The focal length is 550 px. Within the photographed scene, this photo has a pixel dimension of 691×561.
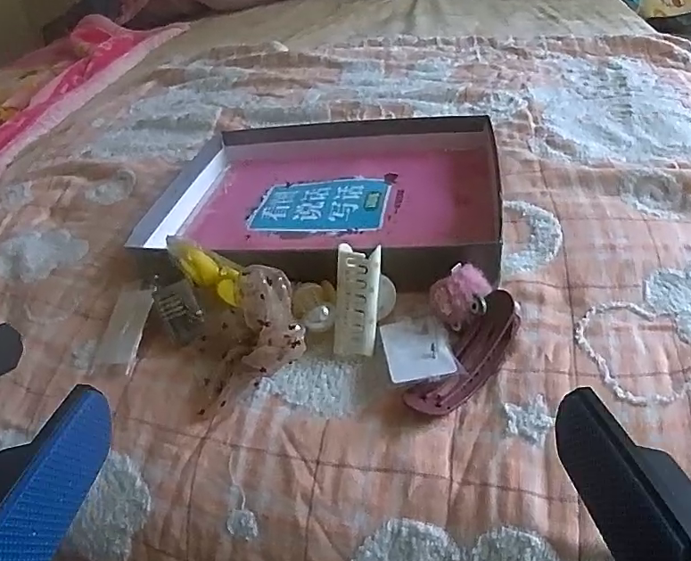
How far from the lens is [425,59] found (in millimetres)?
807

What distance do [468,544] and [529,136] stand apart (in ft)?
1.439

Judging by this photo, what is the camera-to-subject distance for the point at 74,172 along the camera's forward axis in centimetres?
66.1

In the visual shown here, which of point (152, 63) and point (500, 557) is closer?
point (500, 557)

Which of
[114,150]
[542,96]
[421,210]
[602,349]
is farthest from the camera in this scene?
[114,150]

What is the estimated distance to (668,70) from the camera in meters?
0.674

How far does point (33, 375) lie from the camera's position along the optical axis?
0.388 metres

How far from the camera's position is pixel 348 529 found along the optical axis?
0.279 meters

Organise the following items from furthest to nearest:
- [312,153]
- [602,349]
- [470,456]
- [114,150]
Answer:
1. [114,150]
2. [312,153]
3. [602,349]
4. [470,456]

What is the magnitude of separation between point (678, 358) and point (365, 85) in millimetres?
582

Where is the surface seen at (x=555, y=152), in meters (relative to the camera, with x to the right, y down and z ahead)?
(0.214, -0.128, 0.519)

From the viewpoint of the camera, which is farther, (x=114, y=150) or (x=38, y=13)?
(x=38, y=13)

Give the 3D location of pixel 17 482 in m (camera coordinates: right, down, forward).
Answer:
(-0.057, 0.037, 0.079)

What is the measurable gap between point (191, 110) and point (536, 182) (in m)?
0.523

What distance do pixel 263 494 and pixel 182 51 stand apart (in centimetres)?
110.7

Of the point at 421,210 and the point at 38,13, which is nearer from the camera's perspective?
the point at 421,210

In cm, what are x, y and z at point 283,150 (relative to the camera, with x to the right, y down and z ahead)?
(-6.8, -14.3, 58.8)

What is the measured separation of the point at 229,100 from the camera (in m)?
0.772

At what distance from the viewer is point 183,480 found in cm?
31.3

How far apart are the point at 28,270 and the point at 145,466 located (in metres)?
0.288

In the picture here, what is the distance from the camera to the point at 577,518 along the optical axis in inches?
10.05

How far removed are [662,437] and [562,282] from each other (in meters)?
0.143

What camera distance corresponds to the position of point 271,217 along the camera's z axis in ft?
1.631
